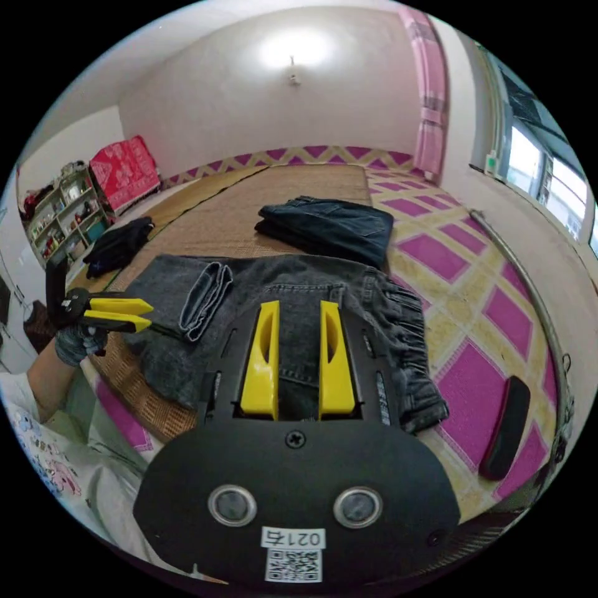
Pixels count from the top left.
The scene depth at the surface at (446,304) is 0.292 m.
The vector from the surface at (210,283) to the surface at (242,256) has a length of 0.115 m.
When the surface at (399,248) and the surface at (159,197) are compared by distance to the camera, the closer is the surface at (399,248).
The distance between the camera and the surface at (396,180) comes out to 0.970 m.
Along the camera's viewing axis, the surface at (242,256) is 0.426 m out.
